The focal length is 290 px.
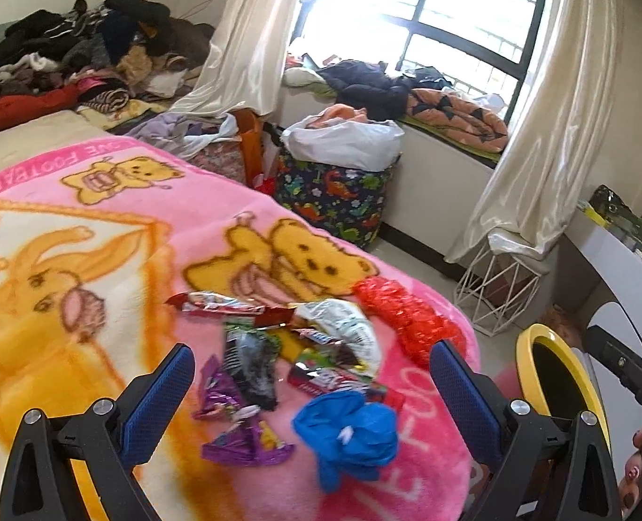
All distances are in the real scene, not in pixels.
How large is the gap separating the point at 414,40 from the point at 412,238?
5.147 ft

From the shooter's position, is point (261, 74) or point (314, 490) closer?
point (314, 490)

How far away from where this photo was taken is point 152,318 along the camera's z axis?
0.663 feet

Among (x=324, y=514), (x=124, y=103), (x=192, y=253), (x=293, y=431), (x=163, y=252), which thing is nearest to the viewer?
(x=324, y=514)

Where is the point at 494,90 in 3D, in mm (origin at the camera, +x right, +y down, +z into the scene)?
(1282, -1244, 1563)

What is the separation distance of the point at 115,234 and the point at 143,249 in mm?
52

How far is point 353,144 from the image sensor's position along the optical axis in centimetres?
102.4

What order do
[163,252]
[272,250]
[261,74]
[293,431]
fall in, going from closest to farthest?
[293,431] < [163,252] < [272,250] < [261,74]

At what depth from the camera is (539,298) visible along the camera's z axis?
1.23 meters

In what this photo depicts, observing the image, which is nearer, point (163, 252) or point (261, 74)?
point (163, 252)

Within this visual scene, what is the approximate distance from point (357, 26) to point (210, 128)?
5.259 feet

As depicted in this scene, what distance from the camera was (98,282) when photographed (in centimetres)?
21.4

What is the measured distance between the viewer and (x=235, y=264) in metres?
0.30

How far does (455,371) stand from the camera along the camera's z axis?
0.291 ft

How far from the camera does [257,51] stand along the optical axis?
1308 mm

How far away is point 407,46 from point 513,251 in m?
1.72

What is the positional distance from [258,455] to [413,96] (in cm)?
155.1

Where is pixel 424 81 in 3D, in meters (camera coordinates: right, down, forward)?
(0.571, -0.976, 1.287)

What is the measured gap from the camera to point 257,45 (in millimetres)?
1291

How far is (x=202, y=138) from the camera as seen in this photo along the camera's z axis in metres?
1.09

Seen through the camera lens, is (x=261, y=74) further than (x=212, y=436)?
Yes

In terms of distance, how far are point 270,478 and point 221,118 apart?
4.891 ft

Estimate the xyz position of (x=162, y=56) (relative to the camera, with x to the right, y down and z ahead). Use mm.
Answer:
(-803, -1068, 1048)
